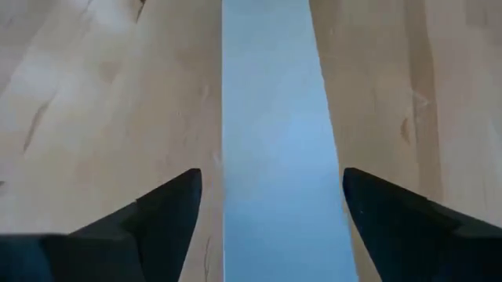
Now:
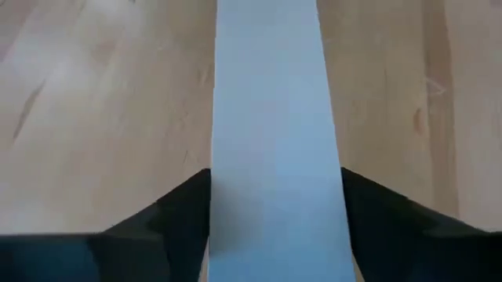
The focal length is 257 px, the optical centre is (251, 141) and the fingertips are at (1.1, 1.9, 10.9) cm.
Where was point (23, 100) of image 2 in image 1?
[32, 113]
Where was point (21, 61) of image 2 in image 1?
[29, 76]
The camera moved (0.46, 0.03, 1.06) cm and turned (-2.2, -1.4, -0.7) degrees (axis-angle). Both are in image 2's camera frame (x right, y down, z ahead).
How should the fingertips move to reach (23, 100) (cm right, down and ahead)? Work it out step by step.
Same point in image 1: (32, 113)
Lens distortion: small
Corrected for the turn = (32, 113) rotated by (2.2, 1.4, 0.7) degrees = (42, 101)
Parallax in x = 42 - 23 = 19 px
Pixels from centre = 42 - 251 = -209 px
Depth = (focal length · move right - pixels from centre · move ahead) / parallax = (257 · 0.46 - (-209) · 1.06) / 19 = (118.22 - (-221.54)) / 19 = 339.76 / 19 = 17.9 cm
Right of the camera ≈ -16.2 cm
Down from the camera ≈ -2.9 cm
Offset = (right, down, depth) - fingertips = (-16.2, -2.9, 17.9) - (1.1, 1.9, 10.9) = (-17.3, -4.8, 7.0) cm
Between the fingers? no
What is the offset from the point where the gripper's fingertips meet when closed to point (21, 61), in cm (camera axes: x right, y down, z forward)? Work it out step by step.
Same point in image 1: (29, 76)
Lens distortion: small
Corrected for the turn = (29, 76) rotated by (2.2, 1.4, 0.7) degrees = (38, 64)
Parallax in x = 38 - 21 = 17 px
Pixels from centre = 38 - 251 = -213 px
Depth = (focal length · move right - pixels from centre · move ahead) / parallax = (257 · 0.46 - (-213) · 1.06) / 17 = (118.22 - (-225.78)) / 17 = 344 / 17 = 20.2 cm
Right of the camera ≈ -18.4 cm
Down from the camera ≈ -6.4 cm
Offset = (right, down, depth) - fingertips = (-18.4, -6.4, 20.2) - (1.1, 1.9, 10.9) = (-19.5, -8.3, 9.3) cm
Between the fingers? no
